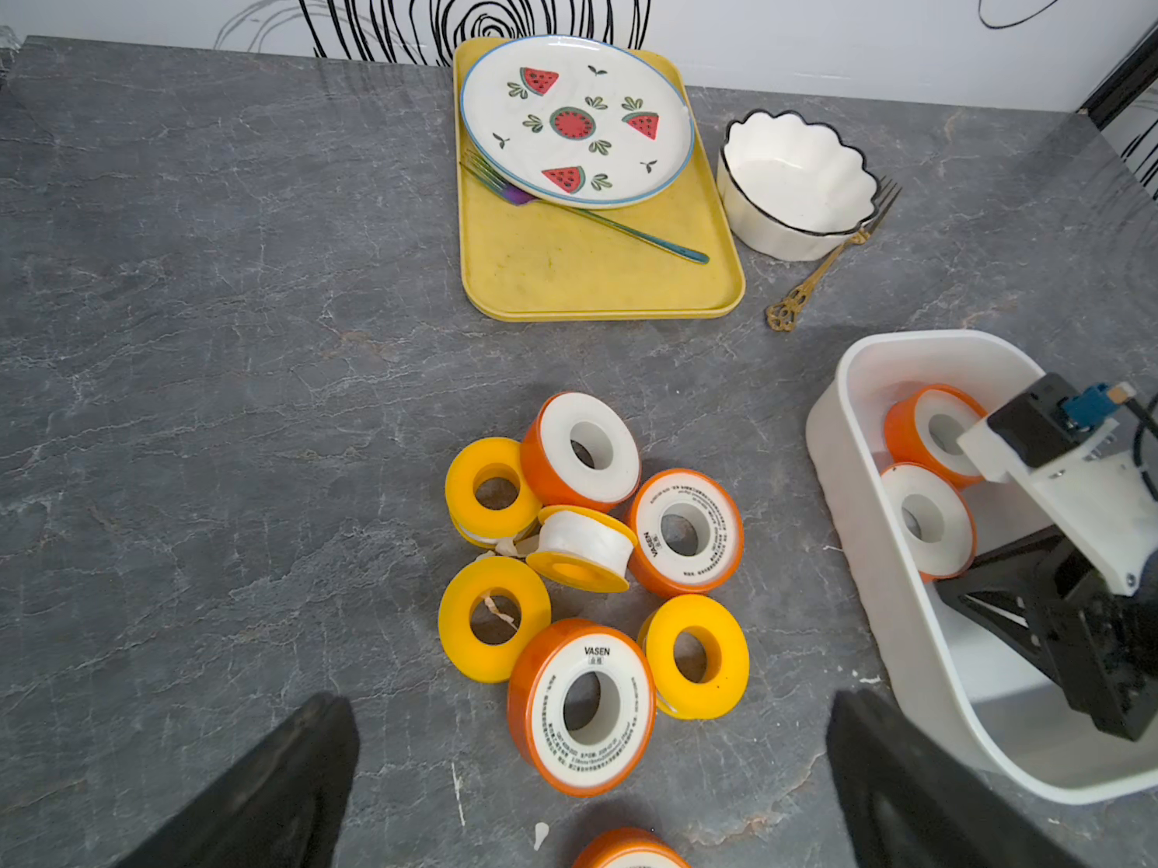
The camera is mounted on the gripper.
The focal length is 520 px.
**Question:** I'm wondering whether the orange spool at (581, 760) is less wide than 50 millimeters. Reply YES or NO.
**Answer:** NO

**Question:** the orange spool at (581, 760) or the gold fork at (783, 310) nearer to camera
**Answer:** The orange spool, it seems.

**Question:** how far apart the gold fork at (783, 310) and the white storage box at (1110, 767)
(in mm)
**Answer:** Straight line: 313 millimeters.

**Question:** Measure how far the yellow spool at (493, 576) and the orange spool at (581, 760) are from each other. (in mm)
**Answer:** They're about 93 millimeters apart.

